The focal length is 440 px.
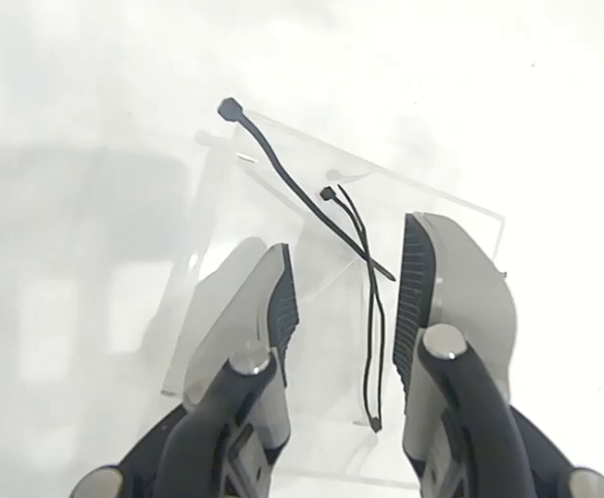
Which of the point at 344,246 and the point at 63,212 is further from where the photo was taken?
the point at 344,246

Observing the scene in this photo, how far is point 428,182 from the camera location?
0.18 meters

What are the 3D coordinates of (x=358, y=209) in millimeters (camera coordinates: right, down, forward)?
(24, -16, 170)

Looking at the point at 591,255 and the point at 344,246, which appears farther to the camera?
the point at 591,255

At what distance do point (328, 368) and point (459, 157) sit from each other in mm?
106

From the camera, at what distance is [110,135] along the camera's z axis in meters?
0.14

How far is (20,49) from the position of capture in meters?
0.14

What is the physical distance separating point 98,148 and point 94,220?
23mm

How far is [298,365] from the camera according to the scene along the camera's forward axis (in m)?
0.16

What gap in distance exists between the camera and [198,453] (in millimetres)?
71

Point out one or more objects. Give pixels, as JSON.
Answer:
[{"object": "longer zip tie", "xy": [282, 165]}, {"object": "clear stand", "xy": [443, 202]}, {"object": "thinner zip tie", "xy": [371, 346]}]

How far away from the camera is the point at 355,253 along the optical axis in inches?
6.71

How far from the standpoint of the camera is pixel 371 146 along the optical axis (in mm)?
171

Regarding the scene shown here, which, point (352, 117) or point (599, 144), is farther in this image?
point (599, 144)

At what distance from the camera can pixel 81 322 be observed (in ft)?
0.47

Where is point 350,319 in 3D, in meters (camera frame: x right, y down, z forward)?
(0.021, 0.027, 0.170)

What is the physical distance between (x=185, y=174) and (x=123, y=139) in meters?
0.02
